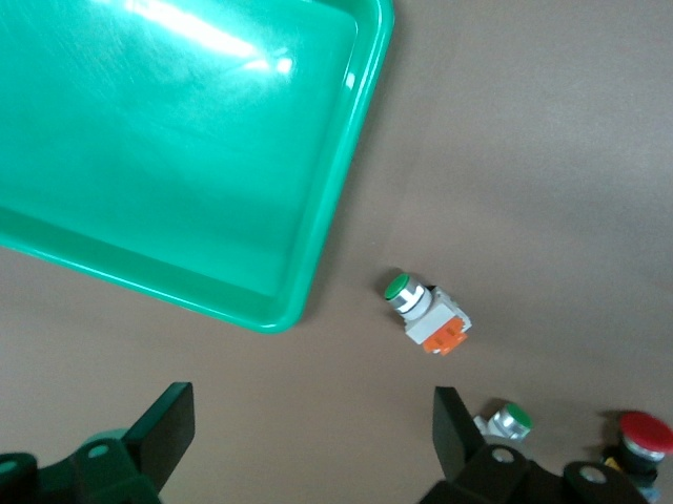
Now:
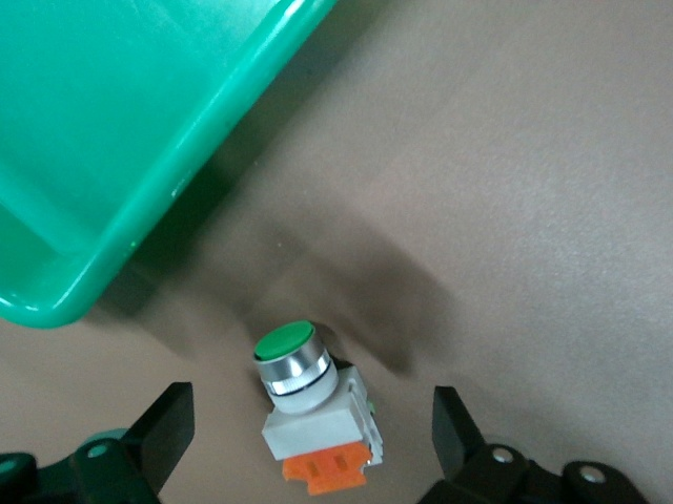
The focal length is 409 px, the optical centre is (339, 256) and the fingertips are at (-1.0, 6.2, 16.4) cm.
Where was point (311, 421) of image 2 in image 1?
[426, 318]
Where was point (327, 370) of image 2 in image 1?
[424, 292]
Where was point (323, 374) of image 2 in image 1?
[422, 294]
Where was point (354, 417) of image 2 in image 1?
[447, 306]
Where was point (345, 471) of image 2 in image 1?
[454, 335]
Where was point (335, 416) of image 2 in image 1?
[437, 309]
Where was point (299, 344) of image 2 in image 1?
[405, 285]
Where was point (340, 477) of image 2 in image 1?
[453, 339]
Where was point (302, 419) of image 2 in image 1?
[422, 319]
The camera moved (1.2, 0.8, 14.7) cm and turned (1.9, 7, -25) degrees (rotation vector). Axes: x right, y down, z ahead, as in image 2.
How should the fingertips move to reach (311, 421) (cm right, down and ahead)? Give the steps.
Match in image 1: (426, 318)
Lens distortion: small
Without the rotation = (426, 318) rotated by (-1.9, -7, 25) degrees = (340, 351)
Disparity in y = 351 − 421 = -70 px
Pixels from centre = 351 − 256 = 95 px
Depth = (focal length × move down − pixels from centre × move ahead) / disparity = (409 × 0.8 − 95 × 14.7) / (-70) = (327.2 − 1396.5) / (-70) = -1069.3 / (-70) = 15.3 cm
Right of the camera = (x − centre x) × depth / focal length = (311 − 339) × 15.3 / 409 = -1.0 cm
Down from the camera = (y − centre y) × depth / focal length = (421 − 256) × 15.3 / 409 = 6.2 cm
Offset = (right, down, depth) − fingertips = (-1.0, 6.2, 15.3) − (-1.0, 6.2, 16.4) = (0.0, 0.0, -1.1) cm
Would closing now pinch that exact spot? yes
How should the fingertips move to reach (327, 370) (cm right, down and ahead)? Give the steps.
Match in image 1: (424, 292)
Lens distortion: small
Without the rotation = (424, 292) rotated by (-1.9, -7, 25) degrees = (349, 326)
Disparity in y = 326 − 370 = -44 px
Pixels from centre = 326 − 256 = 70 px
Depth = (focal length × move down − pixels from centre × move ahead) / disparity = (409 × 0.8 − 70 × 14.7) / (-44) = (327.2 − 1029) / (-44) = -701.8 / (-44) = 15.9 cm
Right of the camera = (x − centre x) × depth / focal length = (327 − 339) × 15.9 / 409 = -0.5 cm
Down from the camera = (y − centre y) × depth / focal length = (370 − 256) × 15.9 / 409 = 4.4 cm
Offset = (right, down, depth) − fingertips = (-0.5, 4.4, 15.9) − (-1.0, 6.2, 16.4) = (0.5, -1.8, -0.5) cm
Would closing now pinch that exact spot? maybe
